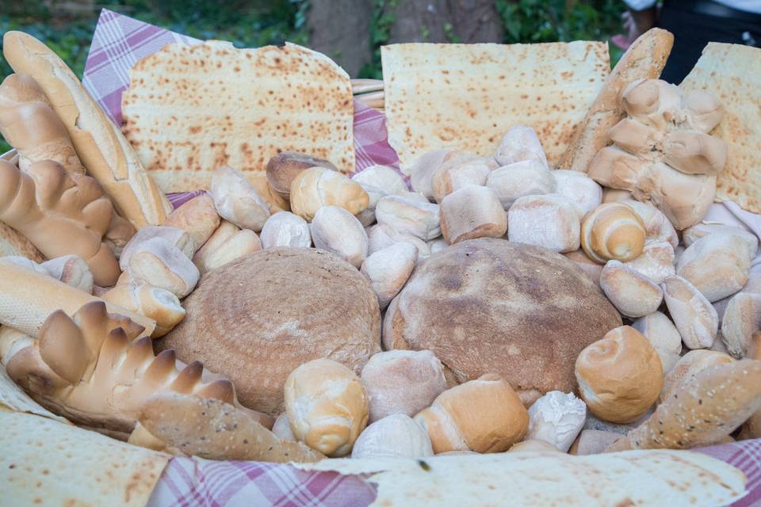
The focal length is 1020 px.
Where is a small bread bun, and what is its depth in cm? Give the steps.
Location: (619, 375)
Endpoints: (611, 421), (628, 325)
Size in the image = √((628 − 611)² + (421 − 325)²) = 97 px
True size ≈ 9.0 cm
Distance from the camera = focal length × true size / size in the image = 1020 × 9.0 / 97 = 94.6 cm
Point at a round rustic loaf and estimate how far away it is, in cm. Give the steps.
Location: (502, 314)
Endpoints: (392, 302), (621, 323)
Size in the image = √((621 − 392)² + (323 − 302)²) = 230 px
True size ≈ 23.3 cm
Distance from the camera = focal length × true size / size in the image = 1020 × 23.3 / 230 = 103.3 cm
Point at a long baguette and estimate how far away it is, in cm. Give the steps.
Location: (609, 93)
Endpoints: (565, 168), (663, 30)
Size in the image = √((663 − 565)² + (168 − 30)²) = 169 px
True size ≈ 21.5 cm
Distance from the camera = focal length × true size / size in the image = 1020 × 21.5 / 169 = 129.8 cm
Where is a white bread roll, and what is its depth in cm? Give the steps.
Location: (476, 417)
Endpoints: (415, 420), (525, 409)
Size in the image = √((525 − 415)² + (420 − 409)²) = 111 px
True size ≈ 9.9 cm
Distance from the camera = focal length × true size / size in the image = 1020 × 9.9 / 111 = 91.0 cm
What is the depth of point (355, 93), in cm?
143.7
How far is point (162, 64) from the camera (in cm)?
131.4
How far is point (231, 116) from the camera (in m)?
1.349
